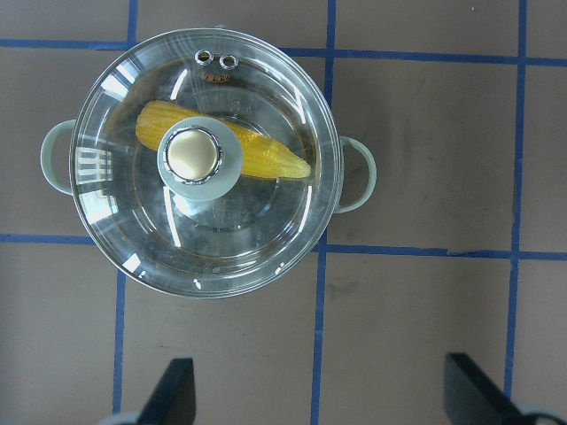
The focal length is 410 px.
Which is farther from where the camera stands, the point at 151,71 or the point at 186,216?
the point at 186,216

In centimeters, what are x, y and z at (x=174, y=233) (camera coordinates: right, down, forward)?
(-12.3, 2.5, 44.4)

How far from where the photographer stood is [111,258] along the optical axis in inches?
15.00

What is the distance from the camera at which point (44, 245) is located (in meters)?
0.500

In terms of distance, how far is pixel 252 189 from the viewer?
1.514 ft

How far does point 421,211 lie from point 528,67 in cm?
21.9

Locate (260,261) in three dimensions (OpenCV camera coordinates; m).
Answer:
(-0.028, 0.051, 0.400)

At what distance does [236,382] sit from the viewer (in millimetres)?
503

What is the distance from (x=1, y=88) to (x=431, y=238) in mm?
556

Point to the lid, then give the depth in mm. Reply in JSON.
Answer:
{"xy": [191, 155], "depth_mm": 305}

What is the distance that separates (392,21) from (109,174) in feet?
1.219

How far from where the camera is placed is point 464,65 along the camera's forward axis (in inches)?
19.59

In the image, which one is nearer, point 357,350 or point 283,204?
point 283,204

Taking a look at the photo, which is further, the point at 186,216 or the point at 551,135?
the point at 551,135

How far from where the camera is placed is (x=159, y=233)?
43.9cm

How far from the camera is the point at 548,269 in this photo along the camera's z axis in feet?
1.647

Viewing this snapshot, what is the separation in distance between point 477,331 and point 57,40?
626 millimetres

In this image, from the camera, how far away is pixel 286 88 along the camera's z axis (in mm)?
387
